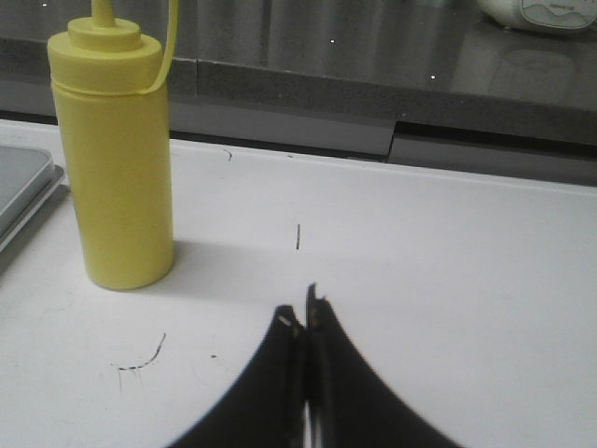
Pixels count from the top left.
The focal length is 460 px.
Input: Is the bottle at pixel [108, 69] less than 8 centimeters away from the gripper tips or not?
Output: No.
